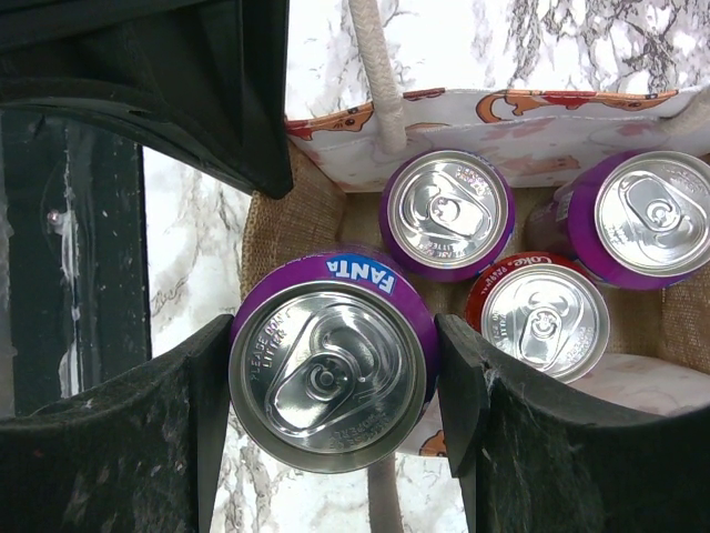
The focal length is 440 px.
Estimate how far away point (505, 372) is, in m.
0.094
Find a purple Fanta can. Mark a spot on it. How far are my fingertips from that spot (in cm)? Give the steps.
Where the fingertips would meet: at (337, 322), depth ≈ 14.9 cm
Purple Fanta can: at (629, 219), depth ≈ 18.6 cm
Ahead = object depth − fingertip depth = 18.6 − 14.9 = 3.7 cm
Right of the fingertips ≈ 12.4 cm
Down from the fingertips ≈ -3.9 cm
Total distance = √(ahead² + right² + down²) = √(3.7² + 12.4² + (-3.9)²) = 13.5 cm
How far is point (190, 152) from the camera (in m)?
0.141
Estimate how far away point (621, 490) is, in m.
0.052
